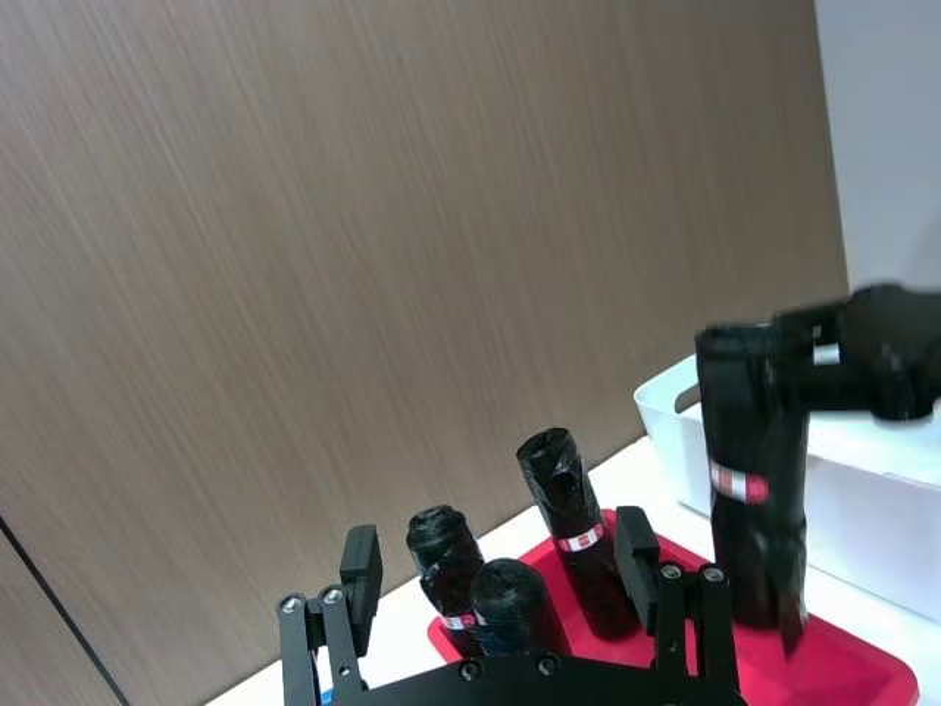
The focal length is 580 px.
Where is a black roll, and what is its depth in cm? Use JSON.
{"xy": [515, 609], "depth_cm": 28.0}
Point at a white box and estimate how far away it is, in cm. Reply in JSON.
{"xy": [874, 508], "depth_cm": 37.1}
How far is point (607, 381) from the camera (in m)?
0.669
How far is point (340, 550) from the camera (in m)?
0.549
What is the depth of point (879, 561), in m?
0.388
